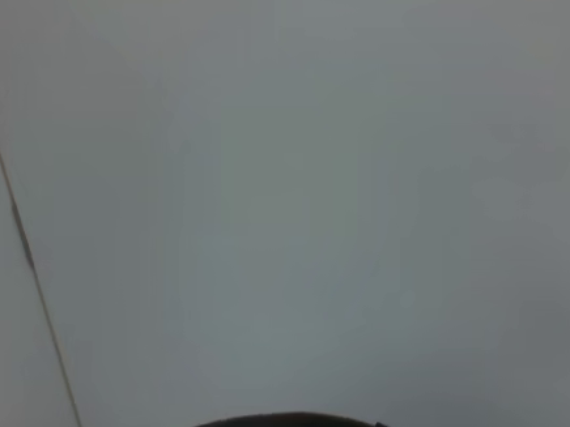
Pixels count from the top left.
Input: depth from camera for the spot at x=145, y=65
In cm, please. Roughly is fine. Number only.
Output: 49
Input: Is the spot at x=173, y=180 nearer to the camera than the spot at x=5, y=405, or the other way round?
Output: spot at x=173, y=180
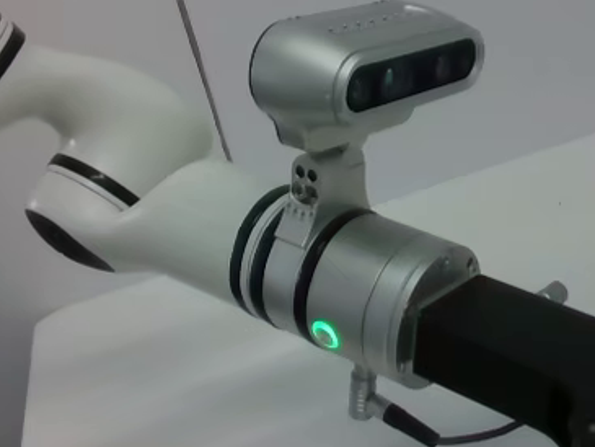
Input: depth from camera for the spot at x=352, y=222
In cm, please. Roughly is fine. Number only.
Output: 37
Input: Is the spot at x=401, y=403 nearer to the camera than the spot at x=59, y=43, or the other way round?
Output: spot at x=401, y=403
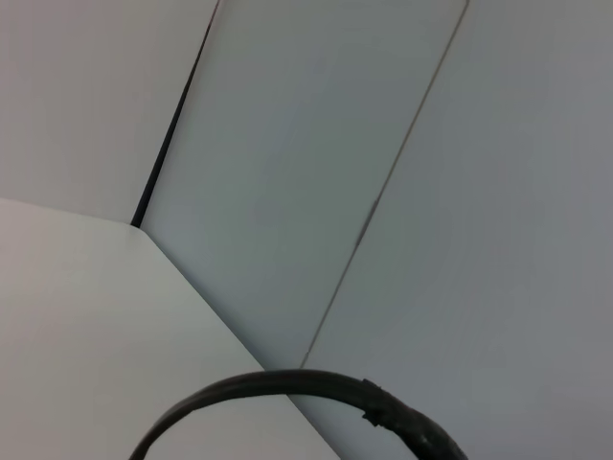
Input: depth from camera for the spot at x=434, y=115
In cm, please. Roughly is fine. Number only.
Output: 50
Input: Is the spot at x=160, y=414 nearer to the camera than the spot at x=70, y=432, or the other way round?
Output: spot at x=70, y=432
